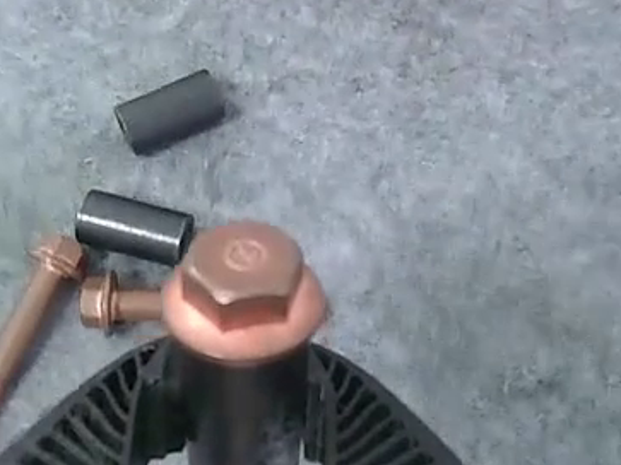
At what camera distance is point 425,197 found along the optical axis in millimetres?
264

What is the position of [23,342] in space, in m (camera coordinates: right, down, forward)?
(-0.088, 0.034, 0.234)

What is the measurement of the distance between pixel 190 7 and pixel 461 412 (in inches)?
6.81

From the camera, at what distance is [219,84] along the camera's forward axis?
0.904 feet

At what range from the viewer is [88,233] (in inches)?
9.44

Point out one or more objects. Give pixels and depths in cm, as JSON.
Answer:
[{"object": "copper bolt", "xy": [240, 289], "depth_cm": 9.5}, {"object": "black sleeve", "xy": [238, 436], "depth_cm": 11.1}]

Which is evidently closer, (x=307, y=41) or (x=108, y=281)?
(x=108, y=281)

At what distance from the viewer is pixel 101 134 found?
0.267 metres

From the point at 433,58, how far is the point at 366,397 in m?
0.195

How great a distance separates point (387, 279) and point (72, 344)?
0.338 ft

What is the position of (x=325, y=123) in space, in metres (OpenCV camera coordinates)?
(0.005, -0.038, 0.272)

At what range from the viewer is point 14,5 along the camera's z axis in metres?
0.283

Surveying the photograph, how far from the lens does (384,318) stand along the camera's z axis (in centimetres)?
25.0

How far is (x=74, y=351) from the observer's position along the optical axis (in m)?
0.242

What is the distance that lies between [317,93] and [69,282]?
0.355 ft

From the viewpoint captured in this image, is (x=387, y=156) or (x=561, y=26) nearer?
(x=387, y=156)

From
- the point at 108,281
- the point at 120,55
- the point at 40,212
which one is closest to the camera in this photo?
the point at 108,281

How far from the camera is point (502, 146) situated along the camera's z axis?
0.272 m
